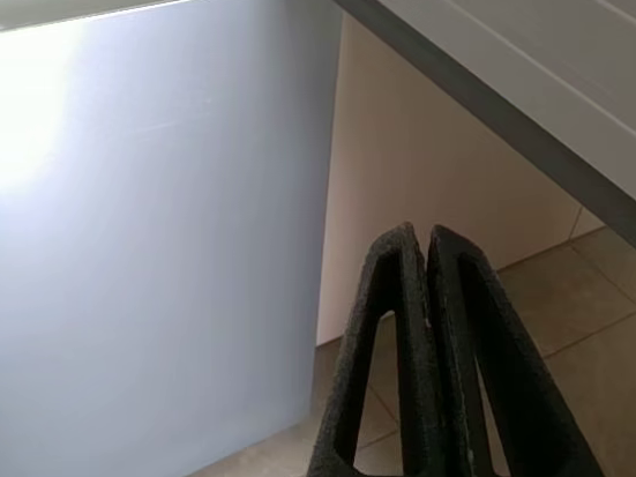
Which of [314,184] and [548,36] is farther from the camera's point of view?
[314,184]

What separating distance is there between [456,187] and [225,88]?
53.6 cm

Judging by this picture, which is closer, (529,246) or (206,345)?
(206,345)

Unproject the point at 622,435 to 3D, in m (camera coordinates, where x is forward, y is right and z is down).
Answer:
(1.303, 0.547, 0.355)

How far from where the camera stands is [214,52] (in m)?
0.732

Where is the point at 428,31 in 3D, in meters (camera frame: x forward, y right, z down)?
(0.546, 0.080, -0.149)

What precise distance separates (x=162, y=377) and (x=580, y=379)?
2.633ft

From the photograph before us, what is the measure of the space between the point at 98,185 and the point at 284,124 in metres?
0.207

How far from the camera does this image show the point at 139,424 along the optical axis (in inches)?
40.58

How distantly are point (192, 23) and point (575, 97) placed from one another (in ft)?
1.289

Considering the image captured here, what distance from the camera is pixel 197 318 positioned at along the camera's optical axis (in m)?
0.954

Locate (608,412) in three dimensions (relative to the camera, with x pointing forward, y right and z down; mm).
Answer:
(1333, 532, 320)

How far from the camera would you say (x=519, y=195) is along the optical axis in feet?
4.286

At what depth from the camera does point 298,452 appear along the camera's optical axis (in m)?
1.239

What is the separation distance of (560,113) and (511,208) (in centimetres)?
89.0

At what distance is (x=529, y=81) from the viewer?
1.527ft

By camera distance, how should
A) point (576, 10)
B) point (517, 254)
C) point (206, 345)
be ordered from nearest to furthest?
point (576, 10), point (206, 345), point (517, 254)

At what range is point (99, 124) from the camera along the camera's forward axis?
718 mm

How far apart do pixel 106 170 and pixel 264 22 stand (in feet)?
0.692

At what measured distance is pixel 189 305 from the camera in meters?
0.933

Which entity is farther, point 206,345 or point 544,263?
point 544,263

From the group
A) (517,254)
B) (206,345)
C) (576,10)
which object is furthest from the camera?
(517,254)

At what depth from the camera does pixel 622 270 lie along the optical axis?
1580mm
